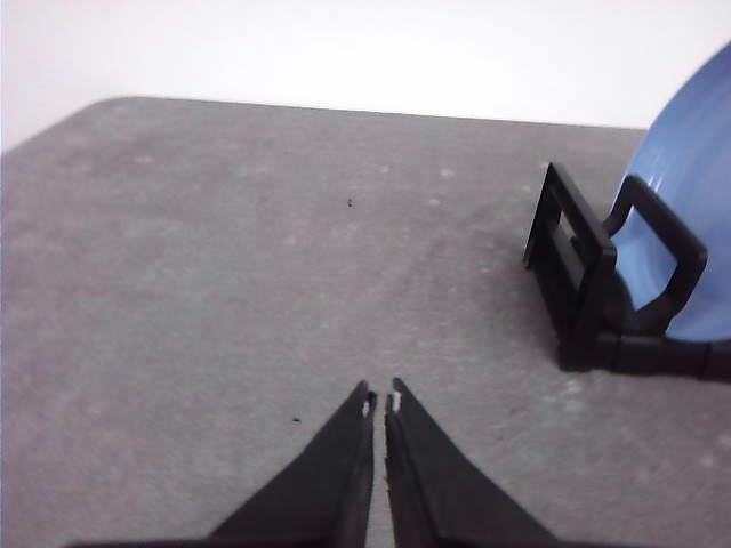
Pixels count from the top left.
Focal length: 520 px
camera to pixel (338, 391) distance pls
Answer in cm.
27.8 centimeters
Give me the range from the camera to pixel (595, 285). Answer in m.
0.274 meters
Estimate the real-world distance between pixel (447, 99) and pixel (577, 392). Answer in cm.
50.1 centimeters
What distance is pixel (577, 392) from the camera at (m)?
0.288 meters
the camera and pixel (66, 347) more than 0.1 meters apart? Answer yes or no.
yes
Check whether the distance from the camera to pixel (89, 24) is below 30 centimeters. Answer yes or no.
no
